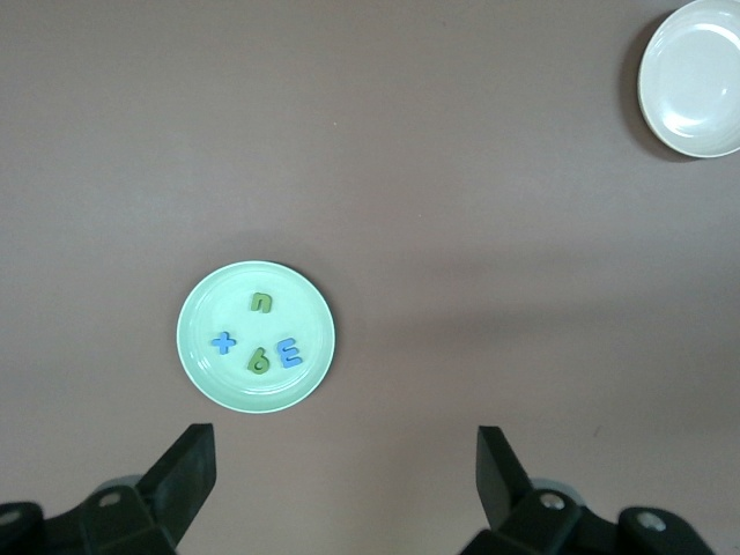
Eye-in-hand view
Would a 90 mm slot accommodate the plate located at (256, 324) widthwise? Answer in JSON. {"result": false}
